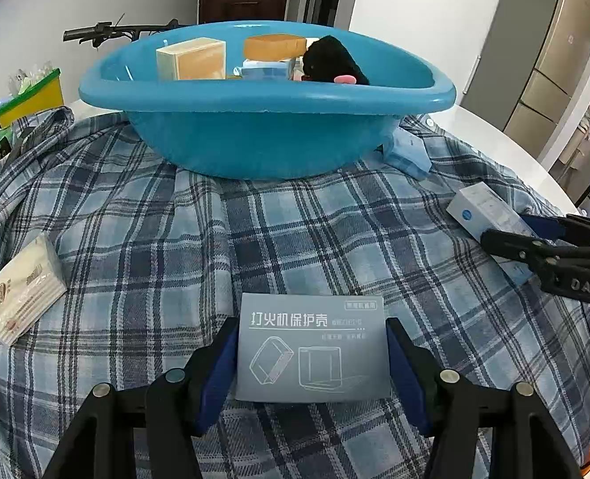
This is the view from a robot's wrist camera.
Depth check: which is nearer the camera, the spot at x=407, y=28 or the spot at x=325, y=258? spot at x=325, y=258
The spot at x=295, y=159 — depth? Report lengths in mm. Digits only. 178
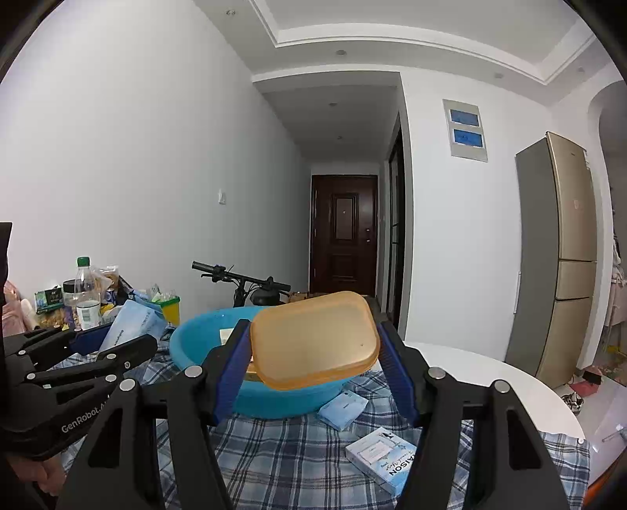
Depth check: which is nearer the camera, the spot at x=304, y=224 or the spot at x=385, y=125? spot at x=385, y=125
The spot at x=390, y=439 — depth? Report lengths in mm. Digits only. 211
